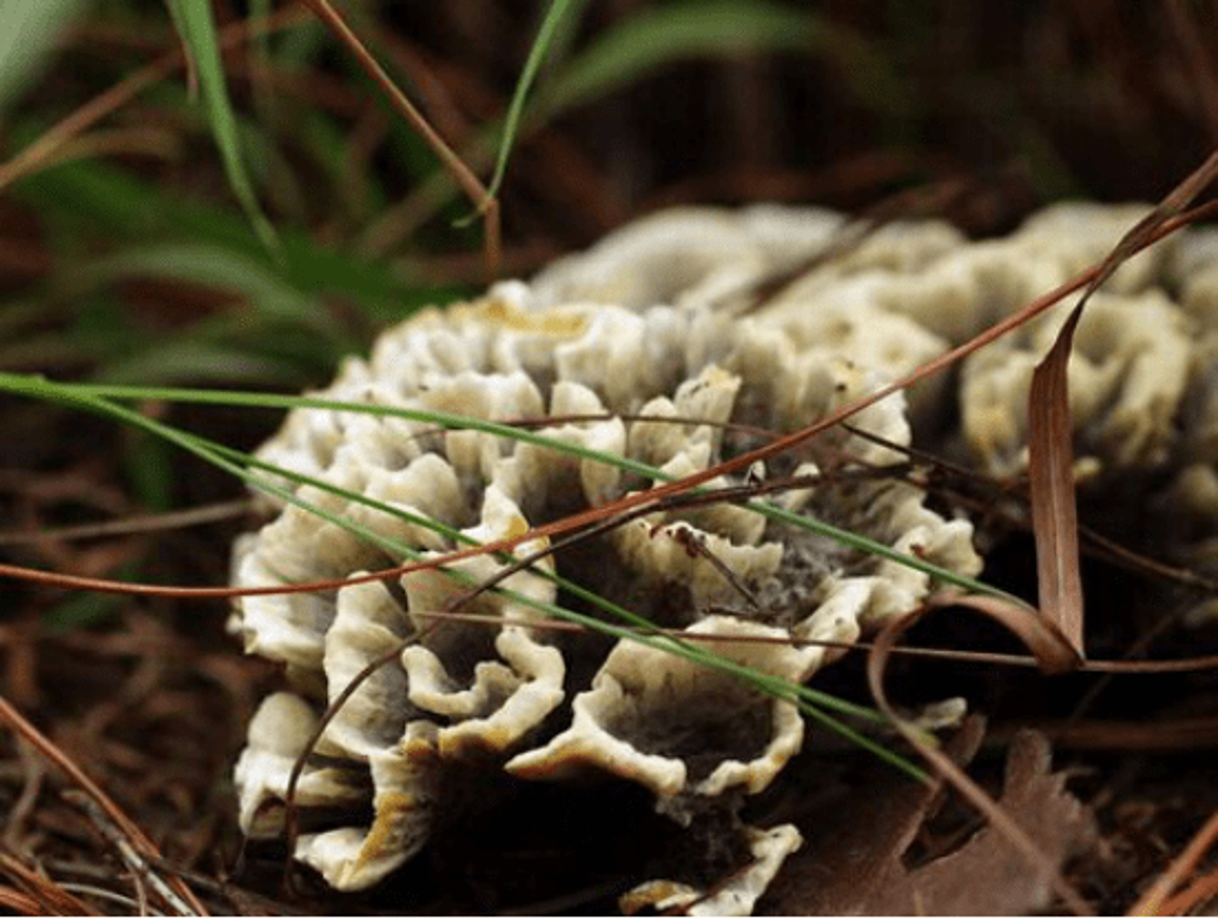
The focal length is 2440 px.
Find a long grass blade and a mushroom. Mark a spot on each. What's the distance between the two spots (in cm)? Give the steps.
Long grass blade: at (514, 437), depth ~ 28.2 cm
Mushroom: at (630, 568), depth ~ 30.4 cm
Offset in the image plane ~ 2.1 cm
Depth offset = 30.4 - 28.2 = 2.2 cm
Straight-line distance = sqrt(offset in the image plane**2 + depth offset**2) = sqrt(2.1**2 + 2.2**2) = 3.0 cm
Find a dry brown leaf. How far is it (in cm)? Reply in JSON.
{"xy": [1055, 490], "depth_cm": 29.3}
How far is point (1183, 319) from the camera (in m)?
0.360
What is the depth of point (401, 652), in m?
0.296
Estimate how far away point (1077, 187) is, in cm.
45.5
